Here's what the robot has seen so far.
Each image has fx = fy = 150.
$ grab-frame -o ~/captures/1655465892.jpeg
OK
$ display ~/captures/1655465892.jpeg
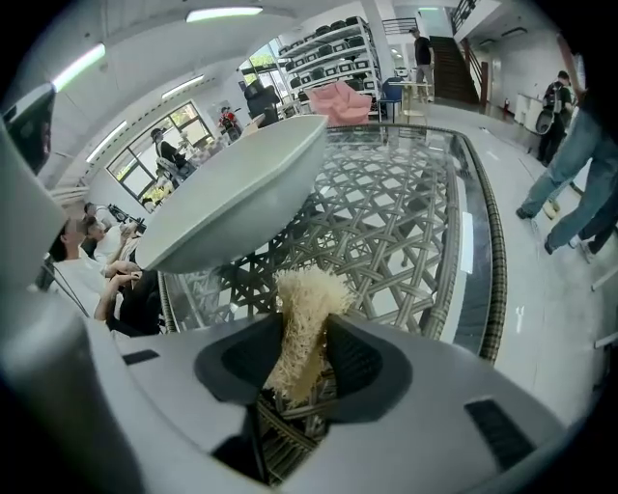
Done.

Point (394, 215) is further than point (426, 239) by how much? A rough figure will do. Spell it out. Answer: thirty-three millimetres
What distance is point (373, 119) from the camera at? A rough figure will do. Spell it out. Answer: two thousand two hundred fifty millimetres
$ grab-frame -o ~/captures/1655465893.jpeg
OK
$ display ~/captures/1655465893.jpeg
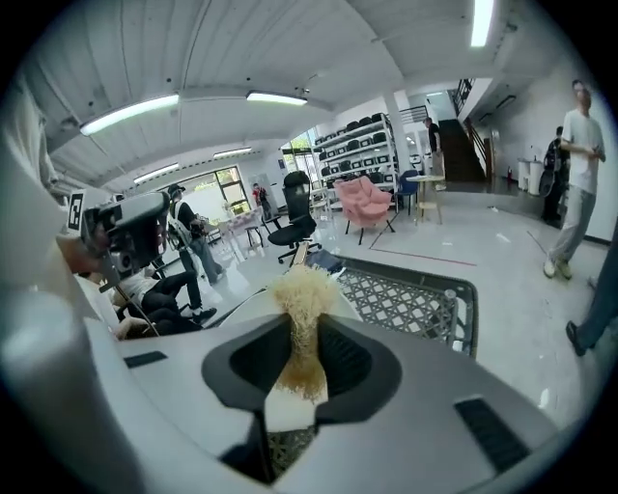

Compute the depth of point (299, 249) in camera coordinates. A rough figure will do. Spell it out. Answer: five hundred one millimetres
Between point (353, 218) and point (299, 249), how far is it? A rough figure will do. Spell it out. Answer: one thousand seven hundred fifty-one millimetres
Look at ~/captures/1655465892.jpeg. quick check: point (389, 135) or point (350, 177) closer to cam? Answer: point (350, 177)
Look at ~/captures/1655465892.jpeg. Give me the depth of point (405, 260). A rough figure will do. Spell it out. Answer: one hundred twenty-five millimetres
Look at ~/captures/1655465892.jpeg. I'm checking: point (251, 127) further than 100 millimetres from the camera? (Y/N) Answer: Y
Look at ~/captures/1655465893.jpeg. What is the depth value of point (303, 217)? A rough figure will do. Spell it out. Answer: one thousand six hundred five millimetres
